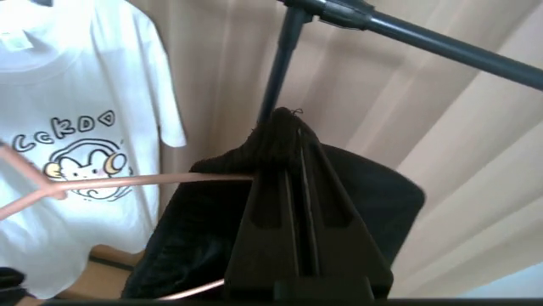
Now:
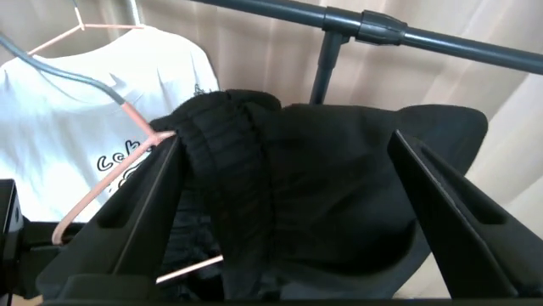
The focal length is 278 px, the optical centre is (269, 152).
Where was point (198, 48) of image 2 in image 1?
[145, 16]
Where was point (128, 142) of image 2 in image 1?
[55, 119]
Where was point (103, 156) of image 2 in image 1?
[22, 135]
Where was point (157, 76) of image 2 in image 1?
[92, 45]
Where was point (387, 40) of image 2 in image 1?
[352, 23]
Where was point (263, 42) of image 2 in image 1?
[220, 17]
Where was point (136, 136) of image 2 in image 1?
[65, 113]
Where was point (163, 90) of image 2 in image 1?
[101, 64]
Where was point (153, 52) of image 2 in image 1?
[87, 14]
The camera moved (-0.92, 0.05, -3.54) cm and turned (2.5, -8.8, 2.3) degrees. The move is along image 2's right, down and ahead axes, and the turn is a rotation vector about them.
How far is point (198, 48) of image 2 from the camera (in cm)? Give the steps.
Match in image 1: (145, 16)
Lens distortion: small
With the camera's turn undone = (145, 16) rotated by (-2.5, 8.8, -2.3) degrees = (190, 41)
Shift in x = 190 − 198 = -8 px, too small to triangulate
Depth by eye ≈ 59.3 cm
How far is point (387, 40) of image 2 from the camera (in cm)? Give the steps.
Match in image 1: (352, 23)
Lens distortion: small
With the camera's turn undone = (352, 23) rotated by (-2.5, 8.8, -2.3) degrees = (394, 26)
Shift in y = 26 − 40 = -14 px
Pixels from centre = 26 − 152 = -126 px
Depth = (focal length × move down − pixels from centre × move ahead) / shift = (278 × 0.05 − (-126) × (-3.54)) / (-14) = (13.9 − 446.04) / (-14) = -432.14 / (-14) = 30.9 cm
